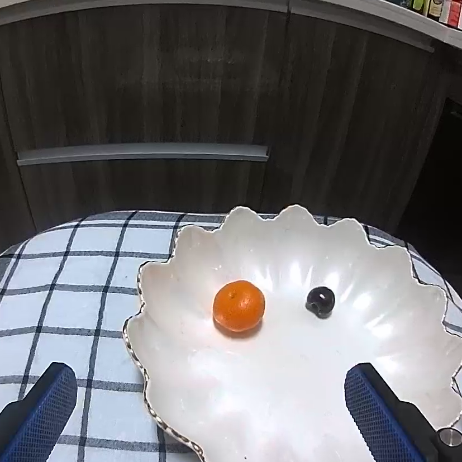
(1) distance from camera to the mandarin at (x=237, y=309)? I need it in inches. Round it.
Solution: 11 inches from the camera.
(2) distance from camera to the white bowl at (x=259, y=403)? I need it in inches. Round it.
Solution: 10 inches from the camera.
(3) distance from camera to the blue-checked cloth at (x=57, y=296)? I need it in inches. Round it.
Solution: 13 inches from the camera.
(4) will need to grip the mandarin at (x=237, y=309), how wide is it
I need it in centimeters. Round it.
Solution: roughly 5 centimeters
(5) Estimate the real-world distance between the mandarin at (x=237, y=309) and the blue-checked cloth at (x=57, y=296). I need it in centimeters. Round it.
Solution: 18 centimeters or so.
